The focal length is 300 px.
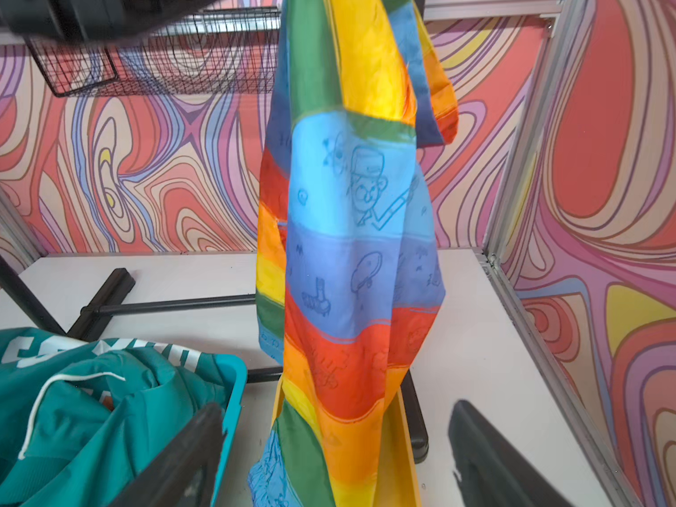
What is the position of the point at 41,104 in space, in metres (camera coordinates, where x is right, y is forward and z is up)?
(-0.616, 0.609, 0.289)

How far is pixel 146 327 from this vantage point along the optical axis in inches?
22.81

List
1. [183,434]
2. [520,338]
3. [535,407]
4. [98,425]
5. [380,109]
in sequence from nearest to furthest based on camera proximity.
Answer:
[183,434] < [380,109] < [98,425] < [535,407] < [520,338]

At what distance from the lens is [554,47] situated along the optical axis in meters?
0.498

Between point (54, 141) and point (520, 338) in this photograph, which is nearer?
point (520, 338)

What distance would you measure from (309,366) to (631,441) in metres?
0.458

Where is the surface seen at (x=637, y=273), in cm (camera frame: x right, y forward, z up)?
(37.3, 37.5, -2.3)

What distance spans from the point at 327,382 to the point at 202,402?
0.219m

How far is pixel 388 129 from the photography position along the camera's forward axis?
173mm

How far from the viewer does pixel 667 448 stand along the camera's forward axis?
34.2cm

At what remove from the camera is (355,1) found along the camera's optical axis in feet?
0.498

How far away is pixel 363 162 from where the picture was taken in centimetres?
17.5

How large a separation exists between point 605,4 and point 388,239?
1.723ft

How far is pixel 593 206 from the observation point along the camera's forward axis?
17.43 inches

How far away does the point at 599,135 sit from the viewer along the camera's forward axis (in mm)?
432

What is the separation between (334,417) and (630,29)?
0.556 metres

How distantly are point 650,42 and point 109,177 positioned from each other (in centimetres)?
97.3

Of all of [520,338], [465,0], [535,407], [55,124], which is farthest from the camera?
[55,124]

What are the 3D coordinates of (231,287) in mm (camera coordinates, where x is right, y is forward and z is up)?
(-238, 662, -69)

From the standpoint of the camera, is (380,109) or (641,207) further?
(641,207)

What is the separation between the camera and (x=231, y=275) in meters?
0.695

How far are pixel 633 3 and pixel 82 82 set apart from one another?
2.989 ft
